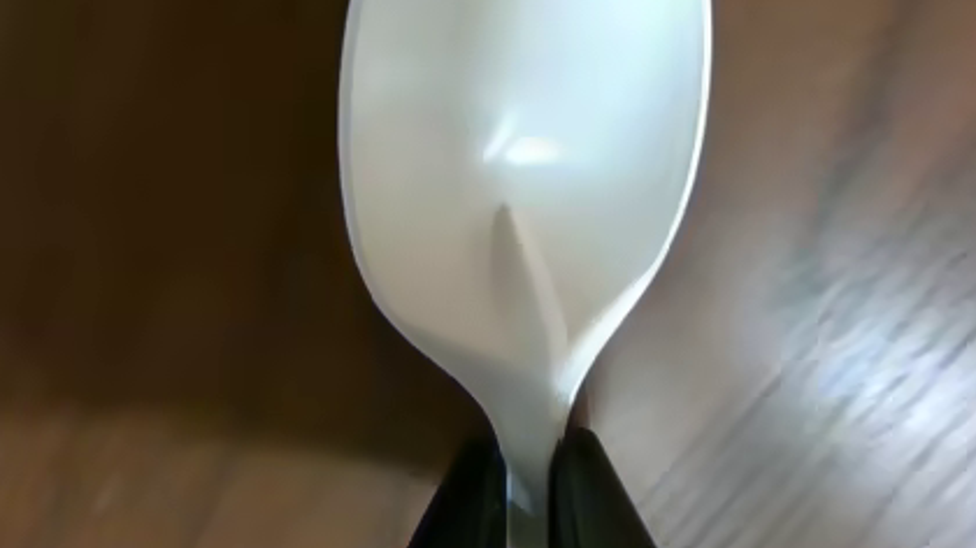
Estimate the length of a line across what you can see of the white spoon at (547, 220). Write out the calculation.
Physical span ≈ 3.8 cm
Opposite edges: (347, 220), (679, 220)
Apparent span = 679 − 347 = 332 px
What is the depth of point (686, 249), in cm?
9.0
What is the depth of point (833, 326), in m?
0.093
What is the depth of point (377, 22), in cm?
7.8
